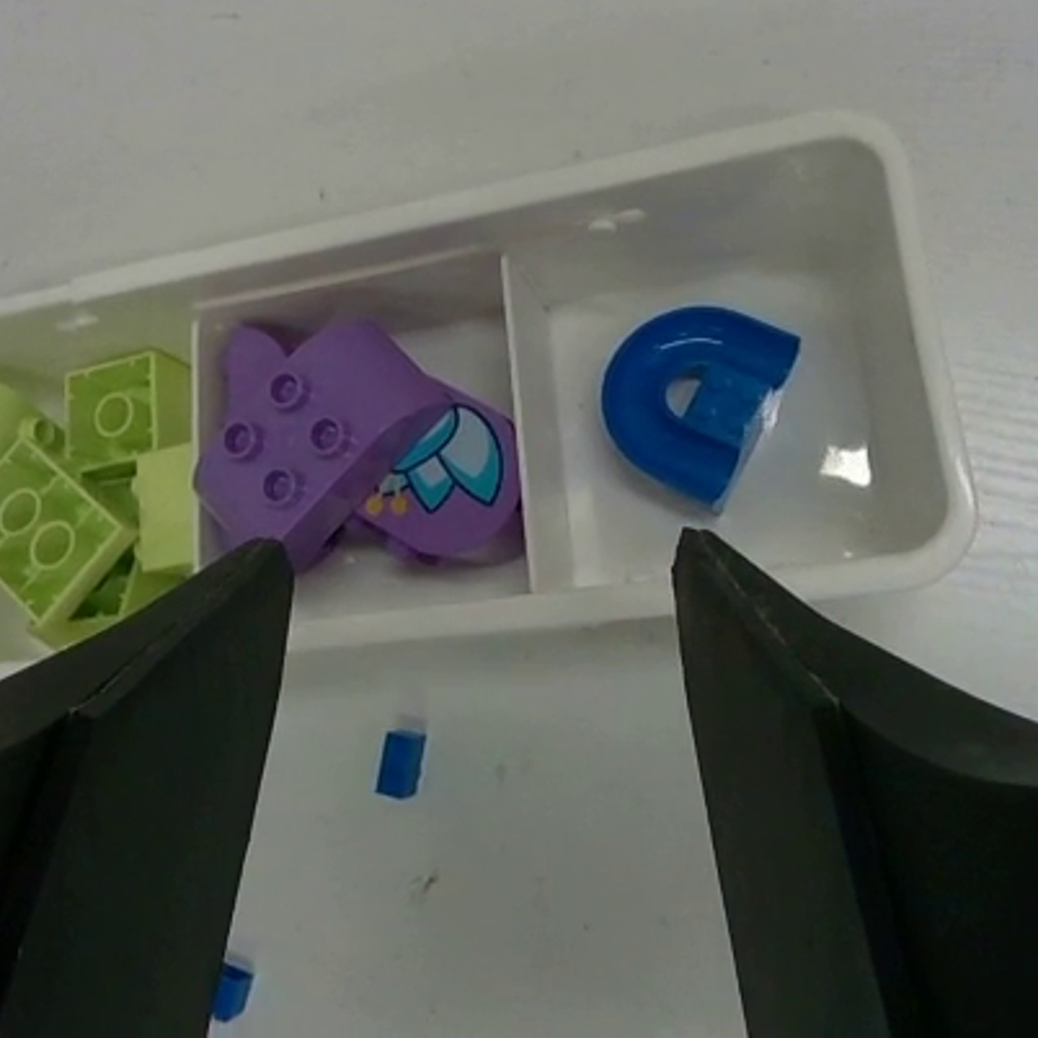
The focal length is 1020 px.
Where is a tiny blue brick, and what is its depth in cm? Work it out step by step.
Location: (404, 747)
Opposite edges: (394, 796), (407, 732)
Apparent size = sqrt((407 - 394)^2 + (796 - 732)^2) = 65 px
True size: about 1.6 cm
Depth = focal length * true size / apparent size = 1020 * 1.6 / 65 = 25.1 cm
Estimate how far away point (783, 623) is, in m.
0.105
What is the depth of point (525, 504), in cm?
23.0
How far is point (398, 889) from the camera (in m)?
0.263
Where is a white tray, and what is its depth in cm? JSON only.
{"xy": [507, 287], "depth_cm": 24.3}
